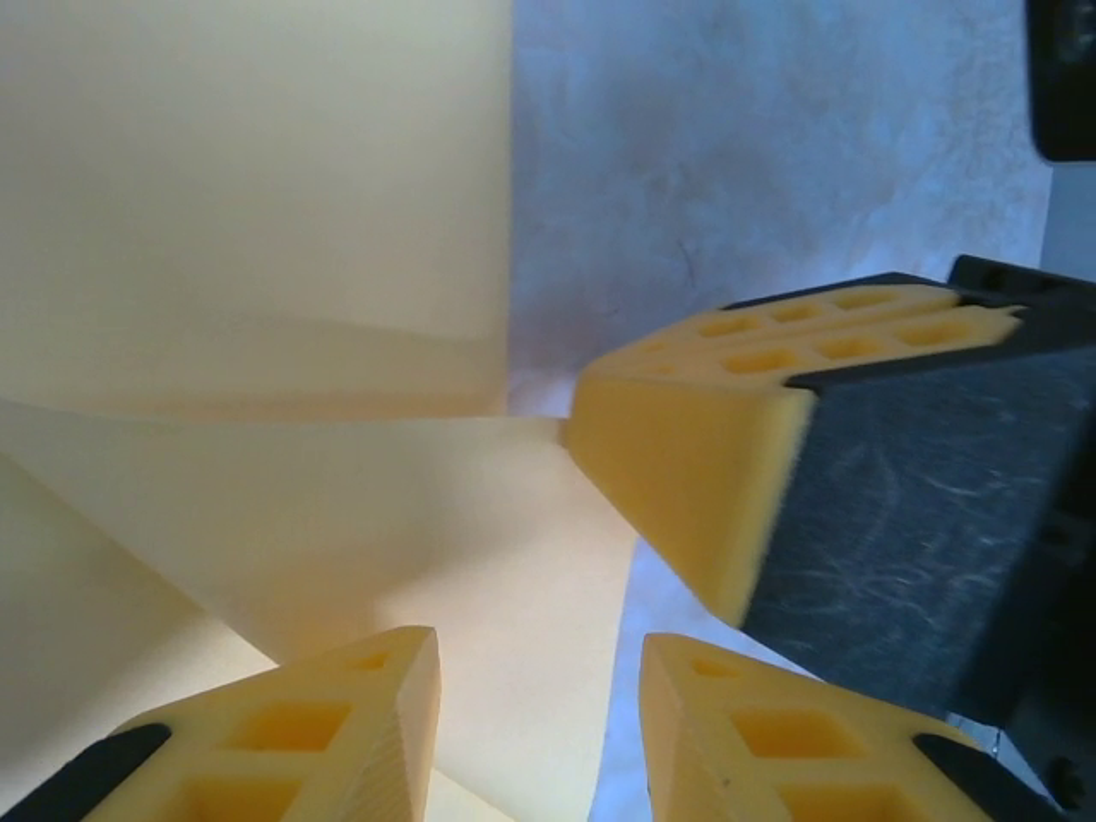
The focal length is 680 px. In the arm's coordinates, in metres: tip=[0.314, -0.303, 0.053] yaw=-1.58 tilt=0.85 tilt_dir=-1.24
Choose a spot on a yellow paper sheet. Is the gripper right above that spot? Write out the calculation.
Yellow paper sheet: at (321, 538)
Spot straight below the gripper: (403, 589)
Error right in the image ≈ -0.014 m
Error up in the image ≈ 0.013 m
Image right, in the arm's axes = (cos(yaw), sin(yaw)) = (cos(-1.58), sin(-1.58)) = (-0.009, -1.000)
Image up, in the arm's axes = (-sin(yaw), cos(yaw)) = (1.000, -0.009)
Move = error right × image right + error up × image up = -0.014 × (-0.009, -1.000) + 0.013 × (1.000, -0.009) = (0.013, 0.014) m
New position = tip + move = (0.314, -0.303) + (0.013, 0.014) = (0.327, -0.289) m
Length of the move = √(0.013² + 0.014²) = 0.019 m
Lined up (within 0.02 m)? 0.019 < 0.02, so yes
